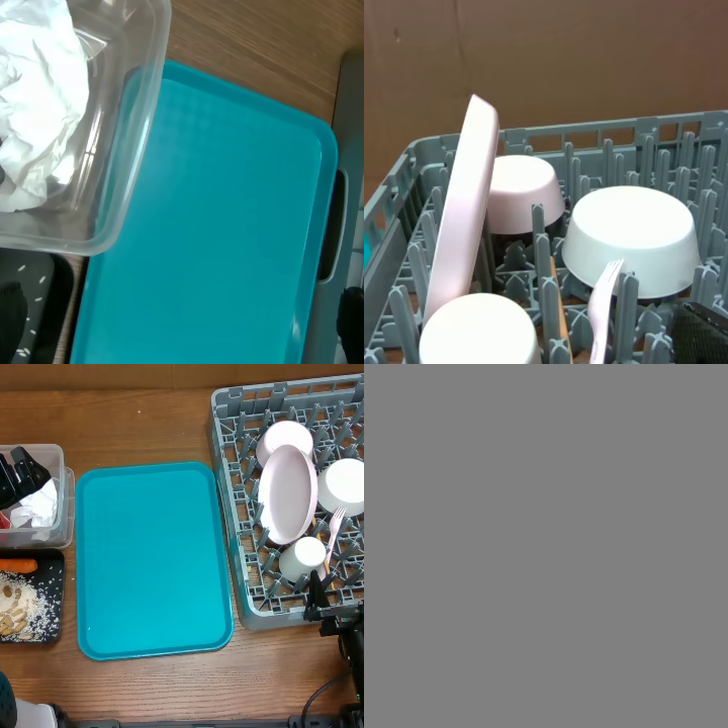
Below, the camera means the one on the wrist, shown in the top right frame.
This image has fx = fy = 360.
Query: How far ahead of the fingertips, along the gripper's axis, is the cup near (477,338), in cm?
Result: 5.0 centimetres more.
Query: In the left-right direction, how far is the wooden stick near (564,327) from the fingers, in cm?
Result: Something like 4.6 centimetres right.
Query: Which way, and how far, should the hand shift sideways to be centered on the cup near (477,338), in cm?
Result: 1.1 centimetres left, approximately.
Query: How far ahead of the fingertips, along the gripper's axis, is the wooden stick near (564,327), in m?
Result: The wooden stick near (564,327) is 0.128 metres ahead.
